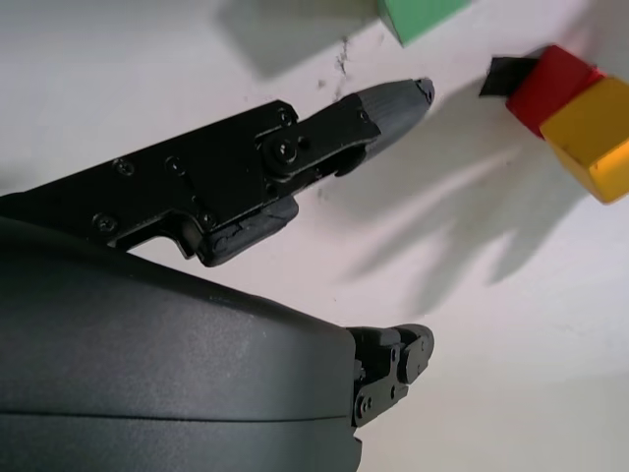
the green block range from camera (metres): 0.19
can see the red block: true
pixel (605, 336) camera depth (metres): 0.61
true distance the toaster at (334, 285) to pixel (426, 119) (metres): can't see any toaster
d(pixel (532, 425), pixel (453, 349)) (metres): 0.28
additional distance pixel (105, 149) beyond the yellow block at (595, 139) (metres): 0.05
